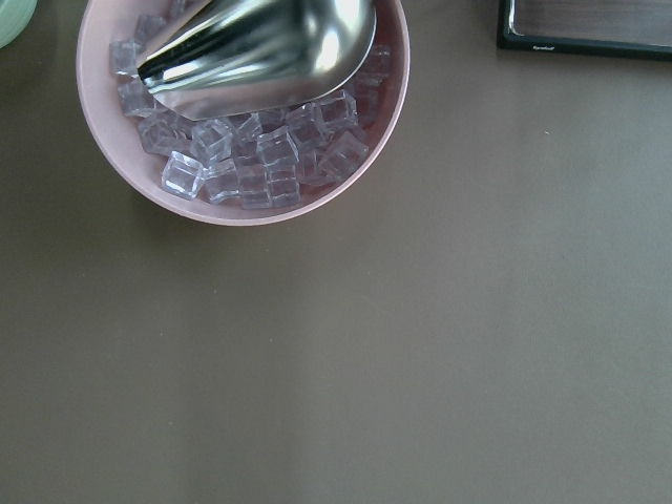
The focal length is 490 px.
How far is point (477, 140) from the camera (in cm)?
39.1
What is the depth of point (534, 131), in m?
0.391
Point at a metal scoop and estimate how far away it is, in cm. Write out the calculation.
Position in the image: (236, 57)
Edge pixels: (139, 59), (363, 59)
Size in pixels = 363 - 139 = 224 px
Physical size ≈ 14.9 cm
Distance = focal length · physical size / size in pixels = 490 · 14.9 / 224 = 32.6 cm
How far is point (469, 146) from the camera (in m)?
0.391
